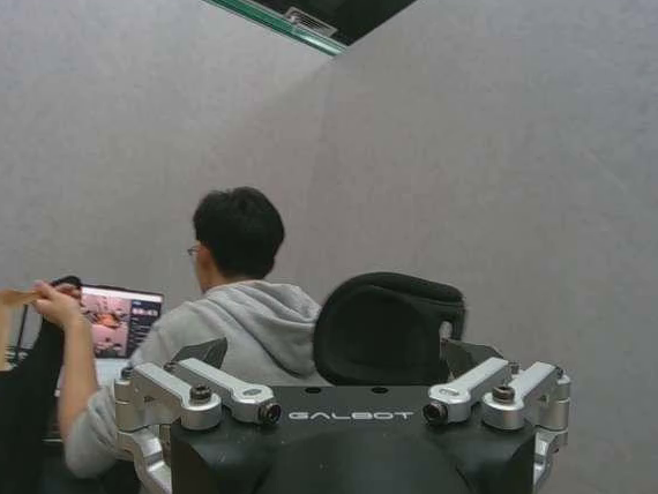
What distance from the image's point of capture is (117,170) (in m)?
1.423

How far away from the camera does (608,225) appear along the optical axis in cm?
83.2

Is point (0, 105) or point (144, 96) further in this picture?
point (144, 96)

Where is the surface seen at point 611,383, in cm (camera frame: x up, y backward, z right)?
(-26.4, -80.1, 54.6)

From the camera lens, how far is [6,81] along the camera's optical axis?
1235mm

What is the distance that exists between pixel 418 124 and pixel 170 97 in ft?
3.137

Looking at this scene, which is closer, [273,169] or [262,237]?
[262,237]

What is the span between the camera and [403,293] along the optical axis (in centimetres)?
49.1

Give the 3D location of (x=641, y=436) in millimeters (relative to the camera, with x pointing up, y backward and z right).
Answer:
(-341, -756, 562)

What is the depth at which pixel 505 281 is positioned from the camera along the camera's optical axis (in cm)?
101.9

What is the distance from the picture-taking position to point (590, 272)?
854mm

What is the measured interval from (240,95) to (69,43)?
63.9 cm

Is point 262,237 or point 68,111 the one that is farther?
point 68,111

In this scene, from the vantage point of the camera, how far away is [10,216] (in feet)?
4.108

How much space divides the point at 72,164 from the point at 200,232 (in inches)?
33.89

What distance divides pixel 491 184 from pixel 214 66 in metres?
1.206

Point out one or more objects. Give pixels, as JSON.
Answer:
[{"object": "wooden hanger", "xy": [10, 296]}]

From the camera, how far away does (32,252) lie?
1.285 m
